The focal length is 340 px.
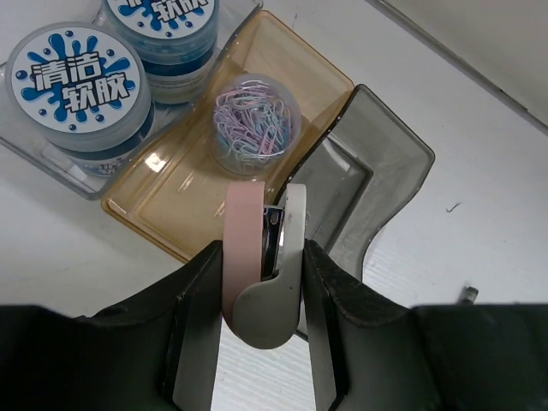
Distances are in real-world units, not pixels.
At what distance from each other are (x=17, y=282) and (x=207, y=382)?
17.8 centimetres

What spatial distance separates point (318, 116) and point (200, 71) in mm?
97

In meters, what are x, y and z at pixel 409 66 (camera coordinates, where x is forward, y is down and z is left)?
(0.330, -0.143, -0.132)

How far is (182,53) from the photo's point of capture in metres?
0.19

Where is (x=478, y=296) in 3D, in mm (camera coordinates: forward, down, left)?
(316, 82, -192)

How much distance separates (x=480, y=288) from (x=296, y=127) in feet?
0.80

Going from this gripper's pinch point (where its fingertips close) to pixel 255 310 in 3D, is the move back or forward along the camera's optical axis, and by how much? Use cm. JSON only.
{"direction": "back", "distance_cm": 2.6}

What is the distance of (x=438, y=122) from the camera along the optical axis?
332 mm

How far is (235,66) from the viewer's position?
0.26 metres

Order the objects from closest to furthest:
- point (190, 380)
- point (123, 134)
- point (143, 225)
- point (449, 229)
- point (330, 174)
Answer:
point (190, 380) < point (123, 134) < point (143, 225) < point (330, 174) < point (449, 229)

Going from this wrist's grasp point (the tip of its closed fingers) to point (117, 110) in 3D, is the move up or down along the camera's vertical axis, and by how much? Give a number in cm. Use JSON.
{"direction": "up", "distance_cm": 6.6}

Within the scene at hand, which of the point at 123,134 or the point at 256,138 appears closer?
the point at 123,134

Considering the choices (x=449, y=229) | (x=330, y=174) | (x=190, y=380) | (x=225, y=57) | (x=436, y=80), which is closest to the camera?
(x=190, y=380)

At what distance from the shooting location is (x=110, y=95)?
16.8cm

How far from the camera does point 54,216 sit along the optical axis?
0.725ft

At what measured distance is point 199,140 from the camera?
0.833 feet

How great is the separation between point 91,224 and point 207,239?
7.9cm

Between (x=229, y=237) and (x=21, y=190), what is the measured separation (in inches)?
6.91

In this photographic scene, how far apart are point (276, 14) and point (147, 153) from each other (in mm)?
191

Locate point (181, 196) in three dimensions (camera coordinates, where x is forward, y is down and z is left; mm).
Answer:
(246, -10, 69)

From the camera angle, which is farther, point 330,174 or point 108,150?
point 330,174

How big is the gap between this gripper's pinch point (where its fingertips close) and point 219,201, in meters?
0.11

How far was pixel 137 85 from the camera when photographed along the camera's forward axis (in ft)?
0.56

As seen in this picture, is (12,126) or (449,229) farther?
(449,229)

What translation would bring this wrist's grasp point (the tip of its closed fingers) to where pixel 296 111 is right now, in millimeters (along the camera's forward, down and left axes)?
(71, -81, -19)

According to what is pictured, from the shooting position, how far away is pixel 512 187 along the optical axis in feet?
1.15

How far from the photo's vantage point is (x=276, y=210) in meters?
0.13
